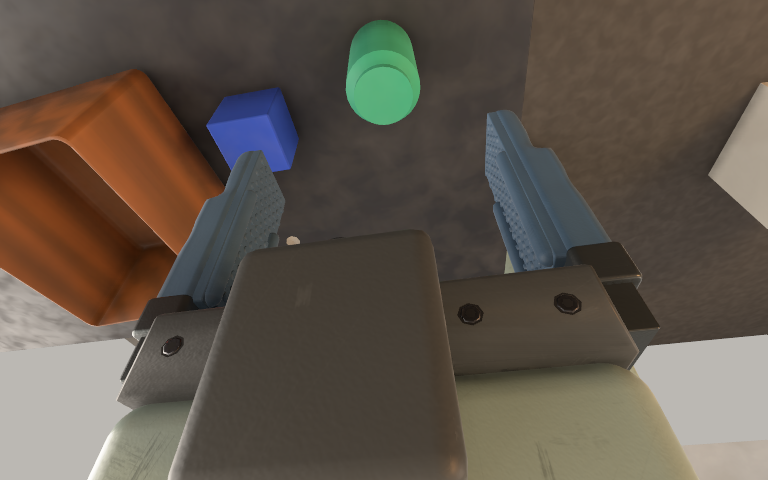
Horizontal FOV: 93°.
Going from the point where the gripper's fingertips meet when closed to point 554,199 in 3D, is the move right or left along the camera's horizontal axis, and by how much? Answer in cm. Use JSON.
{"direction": "right", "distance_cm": 5.0}

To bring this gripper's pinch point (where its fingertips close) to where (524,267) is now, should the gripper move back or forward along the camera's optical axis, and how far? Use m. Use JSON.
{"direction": "back", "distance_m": 0.041}

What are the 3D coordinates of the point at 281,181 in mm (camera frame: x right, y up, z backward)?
(-127, 72, -450)

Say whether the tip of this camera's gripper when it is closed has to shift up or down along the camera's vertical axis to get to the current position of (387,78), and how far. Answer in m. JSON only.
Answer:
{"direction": "up", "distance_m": 0.087}

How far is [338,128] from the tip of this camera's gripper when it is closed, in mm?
266

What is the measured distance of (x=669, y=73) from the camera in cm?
112.8

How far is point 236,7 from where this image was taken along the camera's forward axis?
31.7cm

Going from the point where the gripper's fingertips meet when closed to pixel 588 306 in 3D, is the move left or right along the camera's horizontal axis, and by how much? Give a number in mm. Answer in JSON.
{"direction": "right", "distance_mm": 40}

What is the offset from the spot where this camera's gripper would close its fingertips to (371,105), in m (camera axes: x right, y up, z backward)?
(-0.007, 0.073, -0.133)

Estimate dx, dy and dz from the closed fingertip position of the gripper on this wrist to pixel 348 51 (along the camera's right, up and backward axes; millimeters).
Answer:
(-31, 145, -190)

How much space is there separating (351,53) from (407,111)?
0.247ft

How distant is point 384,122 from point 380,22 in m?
0.098

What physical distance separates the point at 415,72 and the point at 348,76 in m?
0.052

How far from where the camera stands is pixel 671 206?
1521 millimetres

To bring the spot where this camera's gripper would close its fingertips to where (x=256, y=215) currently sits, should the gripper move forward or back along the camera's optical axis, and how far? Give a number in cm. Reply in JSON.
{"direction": "back", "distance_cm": 2.0}

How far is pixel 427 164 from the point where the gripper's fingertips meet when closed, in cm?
29.3

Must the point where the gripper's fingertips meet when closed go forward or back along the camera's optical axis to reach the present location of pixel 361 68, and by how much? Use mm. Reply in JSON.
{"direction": "forward", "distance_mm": 121}

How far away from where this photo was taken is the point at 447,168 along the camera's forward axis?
0.441m

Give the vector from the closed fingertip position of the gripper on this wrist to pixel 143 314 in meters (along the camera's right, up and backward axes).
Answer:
(-0.059, -0.053, 0.061)

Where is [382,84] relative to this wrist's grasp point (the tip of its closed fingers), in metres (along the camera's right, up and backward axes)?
(0.002, 0.084, -0.121)
